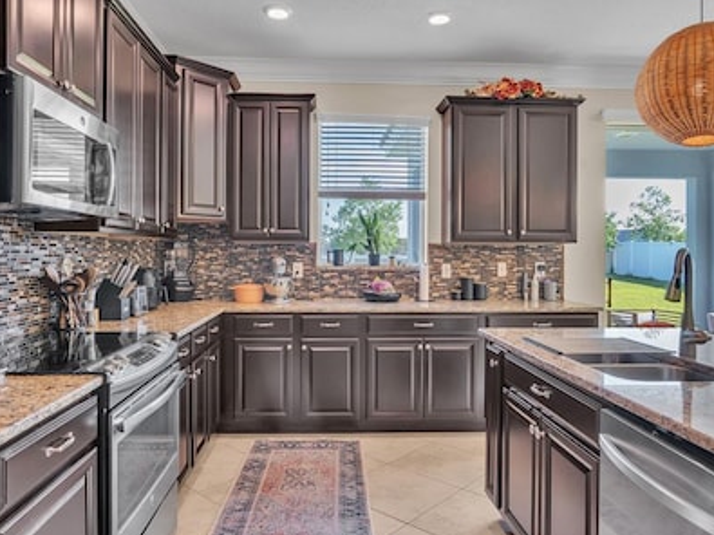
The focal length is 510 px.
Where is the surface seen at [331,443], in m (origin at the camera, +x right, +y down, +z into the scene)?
(-0.18, 1.20, 3.47)

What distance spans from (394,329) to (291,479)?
1.25 m

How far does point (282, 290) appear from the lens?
4.03m

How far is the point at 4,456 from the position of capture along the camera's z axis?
109cm

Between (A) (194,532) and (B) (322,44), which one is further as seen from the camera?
(B) (322,44)

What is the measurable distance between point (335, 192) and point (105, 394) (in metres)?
2.94

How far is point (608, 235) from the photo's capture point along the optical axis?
4.53 m

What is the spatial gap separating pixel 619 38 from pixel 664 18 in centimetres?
36

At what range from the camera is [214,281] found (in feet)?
13.8

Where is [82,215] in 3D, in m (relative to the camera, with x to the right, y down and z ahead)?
(-1.11, -0.21, 2.02)

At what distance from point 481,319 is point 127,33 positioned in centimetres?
283

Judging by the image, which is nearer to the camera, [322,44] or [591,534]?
[591,534]

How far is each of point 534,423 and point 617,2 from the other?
277 cm

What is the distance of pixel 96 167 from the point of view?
2089mm

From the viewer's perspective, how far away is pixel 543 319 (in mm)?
3705

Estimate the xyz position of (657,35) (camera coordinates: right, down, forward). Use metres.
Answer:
(2.15, -1.67, 3.73)

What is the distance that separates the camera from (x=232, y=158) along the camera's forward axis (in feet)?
12.6

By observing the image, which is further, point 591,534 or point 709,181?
point 709,181

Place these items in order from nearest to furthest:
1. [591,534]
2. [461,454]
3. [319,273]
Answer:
[591,534] → [461,454] → [319,273]

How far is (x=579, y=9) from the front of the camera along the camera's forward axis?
334 centimetres

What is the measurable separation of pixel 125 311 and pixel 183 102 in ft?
4.99

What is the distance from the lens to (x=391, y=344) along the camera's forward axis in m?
3.64

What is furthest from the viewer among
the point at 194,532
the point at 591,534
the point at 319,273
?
the point at 319,273
